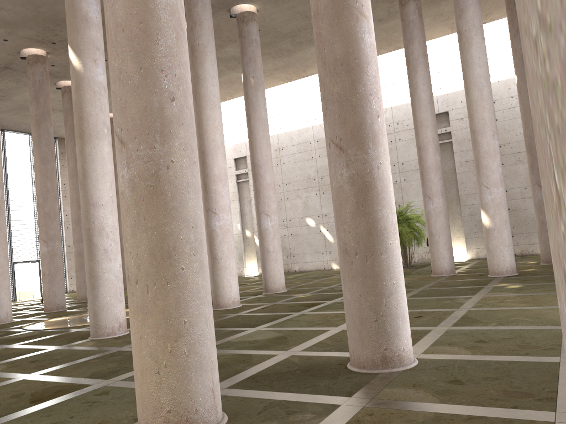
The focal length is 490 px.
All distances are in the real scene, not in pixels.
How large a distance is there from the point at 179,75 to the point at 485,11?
19.8m

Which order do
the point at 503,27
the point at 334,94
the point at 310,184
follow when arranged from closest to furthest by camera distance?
the point at 334,94
the point at 503,27
the point at 310,184

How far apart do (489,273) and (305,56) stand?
532 inches

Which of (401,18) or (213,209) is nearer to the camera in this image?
(213,209)

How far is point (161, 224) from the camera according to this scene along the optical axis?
4.49 m

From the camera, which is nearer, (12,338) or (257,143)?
(12,338)

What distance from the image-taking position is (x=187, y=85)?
487 cm

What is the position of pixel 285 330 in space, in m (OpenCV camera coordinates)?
(0.05, 2.28, 9.39)

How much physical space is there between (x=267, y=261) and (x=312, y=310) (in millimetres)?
5681

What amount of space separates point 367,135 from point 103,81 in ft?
25.8

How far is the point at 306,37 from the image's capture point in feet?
69.9

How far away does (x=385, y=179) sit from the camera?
6121mm

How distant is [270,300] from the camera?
15.2 m

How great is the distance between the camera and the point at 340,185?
20.2 ft

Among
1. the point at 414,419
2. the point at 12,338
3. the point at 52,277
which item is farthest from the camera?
the point at 52,277

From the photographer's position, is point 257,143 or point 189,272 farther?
point 257,143

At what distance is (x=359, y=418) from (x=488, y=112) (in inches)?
521

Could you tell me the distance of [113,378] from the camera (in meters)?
6.98

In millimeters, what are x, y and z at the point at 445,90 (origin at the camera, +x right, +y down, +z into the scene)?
(8008, -6016, 24197)

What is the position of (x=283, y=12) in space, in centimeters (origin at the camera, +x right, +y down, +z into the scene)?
(1, -765, 1877)

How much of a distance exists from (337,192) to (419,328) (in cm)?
344

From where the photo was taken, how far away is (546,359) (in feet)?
18.6

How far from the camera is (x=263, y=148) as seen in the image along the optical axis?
17607 millimetres
